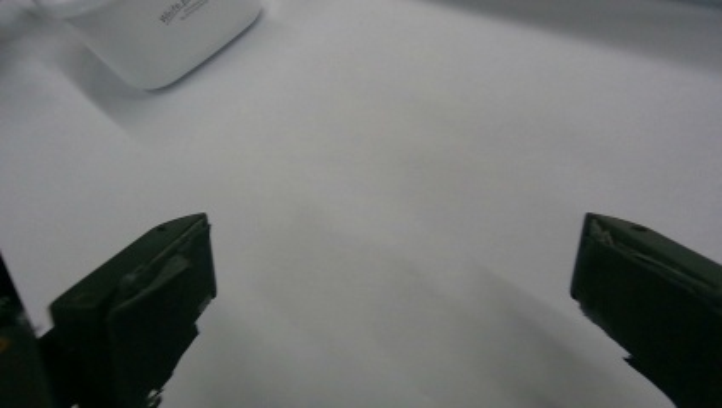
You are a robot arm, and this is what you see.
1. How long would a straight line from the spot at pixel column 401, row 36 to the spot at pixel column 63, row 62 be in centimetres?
About 25.7 centimetres.
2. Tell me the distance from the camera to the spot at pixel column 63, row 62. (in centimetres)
About 27.8 centimetres.
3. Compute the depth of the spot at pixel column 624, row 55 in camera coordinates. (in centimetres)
About 16.7 centimetres.
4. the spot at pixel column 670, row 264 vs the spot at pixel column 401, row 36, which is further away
The spot at pixel column 401, row 36.
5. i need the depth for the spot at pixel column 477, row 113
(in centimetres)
About 16.9 centimetres.
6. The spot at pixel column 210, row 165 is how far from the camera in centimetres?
About 18.9 centimetres.
